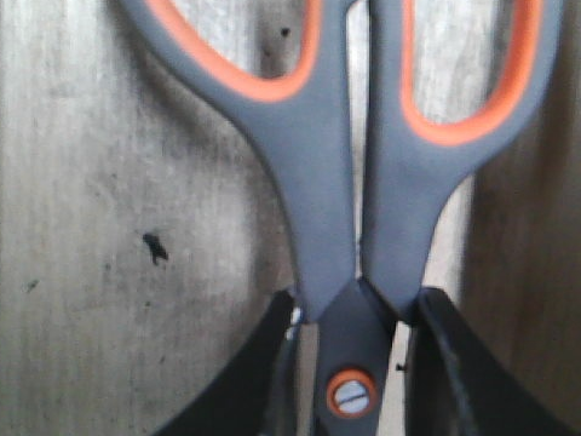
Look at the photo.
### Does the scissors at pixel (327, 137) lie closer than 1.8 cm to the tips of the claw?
No.

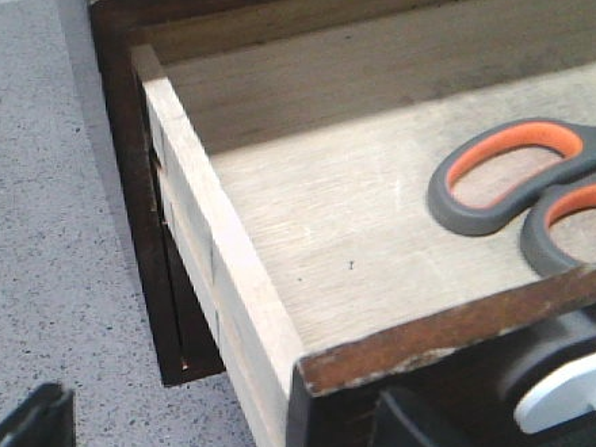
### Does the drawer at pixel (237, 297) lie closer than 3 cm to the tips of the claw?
No.

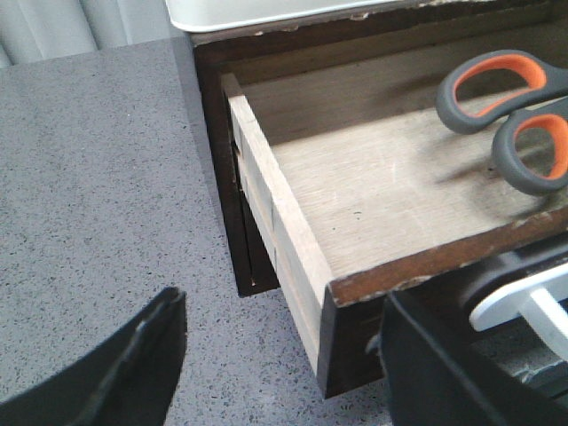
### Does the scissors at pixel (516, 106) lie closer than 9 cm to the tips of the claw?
No.

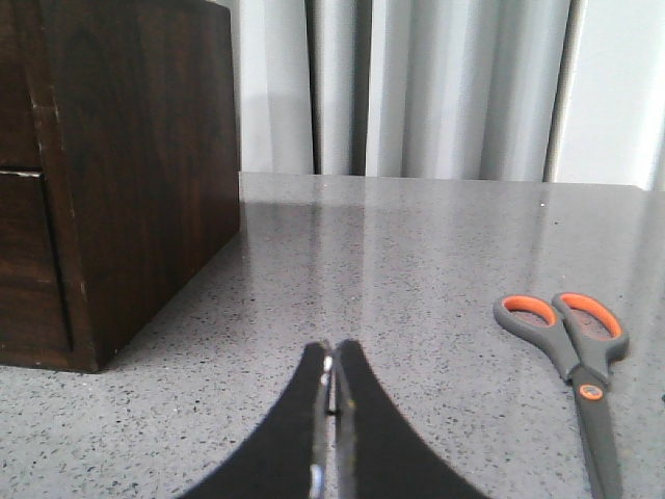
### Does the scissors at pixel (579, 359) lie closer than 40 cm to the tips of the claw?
Yes.

